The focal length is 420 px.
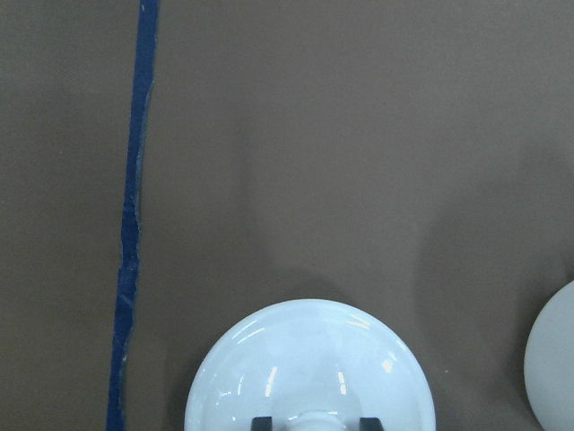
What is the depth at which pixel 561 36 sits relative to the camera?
21.5 cm

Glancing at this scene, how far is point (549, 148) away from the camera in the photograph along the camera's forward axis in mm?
214

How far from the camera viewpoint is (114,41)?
0.204 meters

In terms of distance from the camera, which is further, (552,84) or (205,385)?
(552,84)

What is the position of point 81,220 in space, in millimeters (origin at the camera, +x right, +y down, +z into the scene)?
(-100, 2, 202)

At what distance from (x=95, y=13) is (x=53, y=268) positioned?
12.6 centimetres

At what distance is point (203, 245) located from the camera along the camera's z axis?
8.07 inches

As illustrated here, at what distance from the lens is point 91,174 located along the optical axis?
0.203 metres

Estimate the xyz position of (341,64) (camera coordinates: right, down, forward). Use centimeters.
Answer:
(2.7, -7.7, 21.0)

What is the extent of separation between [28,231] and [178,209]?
73mm

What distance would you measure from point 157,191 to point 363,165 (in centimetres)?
10.3

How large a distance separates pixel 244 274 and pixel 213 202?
39mm

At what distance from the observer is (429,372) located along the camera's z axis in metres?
0.209

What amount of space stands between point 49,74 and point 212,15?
8.4cm

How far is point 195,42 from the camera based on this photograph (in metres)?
0.206

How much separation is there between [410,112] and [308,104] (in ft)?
0.171

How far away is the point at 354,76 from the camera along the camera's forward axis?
210mm

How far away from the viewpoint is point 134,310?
7.99 inches

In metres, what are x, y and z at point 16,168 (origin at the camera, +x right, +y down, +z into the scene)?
(-0.131, -0.024, 0.201)
